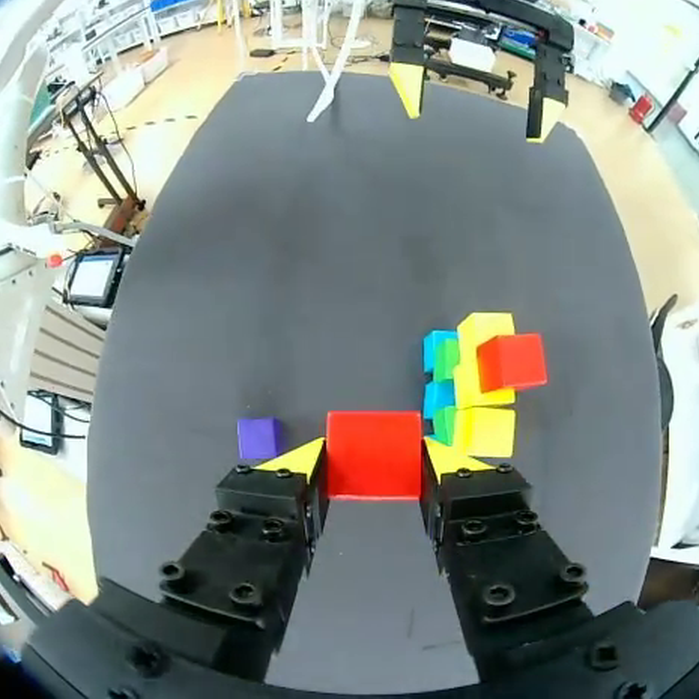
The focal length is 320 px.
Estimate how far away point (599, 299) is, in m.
0.335
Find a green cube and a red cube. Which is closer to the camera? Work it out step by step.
Green cube: at (447, 352), depth ≈ 22.3 cm
Red cube: at (511, 361), depth ≈ 16.4 cm
Compare the depths: 16.4 < 22.3
Closer: red cube
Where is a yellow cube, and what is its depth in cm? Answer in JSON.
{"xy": [484, 429], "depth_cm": 17.9}
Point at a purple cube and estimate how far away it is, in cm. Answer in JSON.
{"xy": [260, 435], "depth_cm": 21.2}
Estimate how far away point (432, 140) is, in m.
0.385
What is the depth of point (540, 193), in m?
0.382
